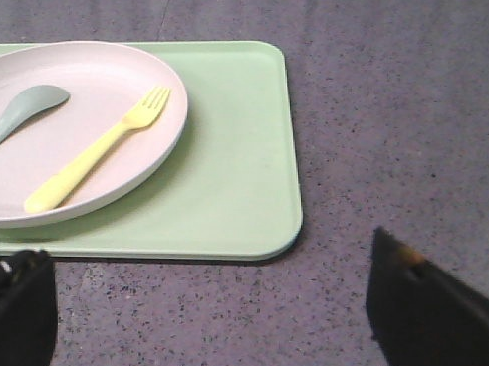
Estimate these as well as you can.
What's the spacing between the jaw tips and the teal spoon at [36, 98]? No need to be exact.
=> Estimated at 344 mm.
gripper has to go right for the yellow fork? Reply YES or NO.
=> NO.
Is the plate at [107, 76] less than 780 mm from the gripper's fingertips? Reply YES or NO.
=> YES.
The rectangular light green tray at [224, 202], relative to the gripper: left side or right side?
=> Pretty sure it's right.
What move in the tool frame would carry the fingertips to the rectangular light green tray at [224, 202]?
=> You'd move 14 mm to the right, 87 mm down and 211 mm forward.
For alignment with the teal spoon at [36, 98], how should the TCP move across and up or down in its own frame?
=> The sideways and vertical offset from the gripper's axis to the teal spoon at [36, 98] is 144 mm to the left and 39 mm down.
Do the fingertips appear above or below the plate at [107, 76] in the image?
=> In the image, the fingertips are below the plate at [107, 76].
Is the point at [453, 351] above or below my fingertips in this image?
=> In the image, the point at [453, 351] is below the fingertips.
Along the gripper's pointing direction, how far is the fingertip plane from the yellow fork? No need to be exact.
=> About 299 mm along the axis.
